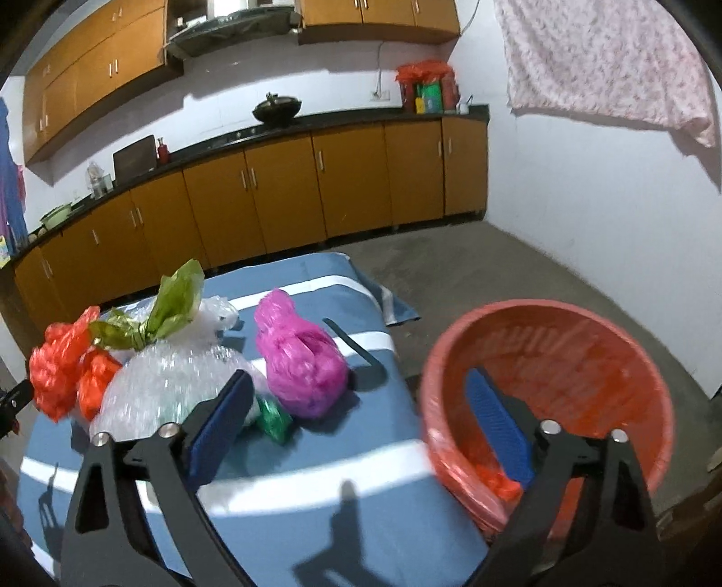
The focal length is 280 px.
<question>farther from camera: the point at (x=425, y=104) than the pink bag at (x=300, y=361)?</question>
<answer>Yes.</answer>
